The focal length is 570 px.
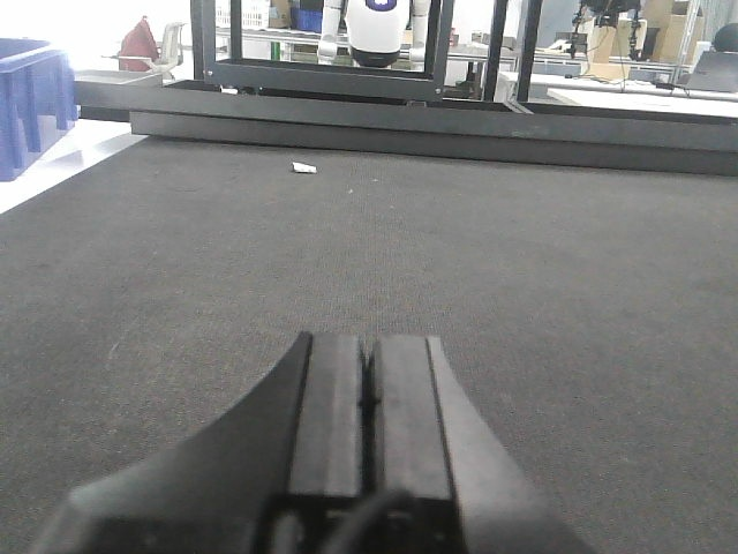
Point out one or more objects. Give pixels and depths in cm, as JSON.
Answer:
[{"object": "dark mat", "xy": [554, 278], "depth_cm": 52.2}, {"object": "dark rail", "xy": [461, 128], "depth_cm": 91.1}, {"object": "blue bin", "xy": [29, 104], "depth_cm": 73.4}, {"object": "small white scrap", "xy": [302, 170], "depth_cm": 79.7}]

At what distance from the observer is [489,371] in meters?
0.377

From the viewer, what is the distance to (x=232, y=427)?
0.279ft

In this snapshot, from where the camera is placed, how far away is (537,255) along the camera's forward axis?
1.873 feet

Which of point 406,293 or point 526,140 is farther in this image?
point 526,140

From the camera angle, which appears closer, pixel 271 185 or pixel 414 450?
pixel 414 450

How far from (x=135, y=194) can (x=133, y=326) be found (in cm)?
31.2

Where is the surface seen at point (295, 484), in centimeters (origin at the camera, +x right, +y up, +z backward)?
(-0.8, -2.9, -7.2)

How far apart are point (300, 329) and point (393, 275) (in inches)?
5.00

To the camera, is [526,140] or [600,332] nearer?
[600,332]

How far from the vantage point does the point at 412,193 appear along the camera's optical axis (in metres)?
0.739

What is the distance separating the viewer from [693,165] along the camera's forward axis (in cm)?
92.5

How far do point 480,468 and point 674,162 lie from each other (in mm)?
991

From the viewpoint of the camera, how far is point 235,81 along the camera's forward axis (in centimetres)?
153.6

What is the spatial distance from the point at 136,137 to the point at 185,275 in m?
0.545

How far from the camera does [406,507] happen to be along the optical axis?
2.86 inches

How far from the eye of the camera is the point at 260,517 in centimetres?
6.1

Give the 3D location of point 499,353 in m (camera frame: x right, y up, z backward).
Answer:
(0.099, -0.071, -0.396)
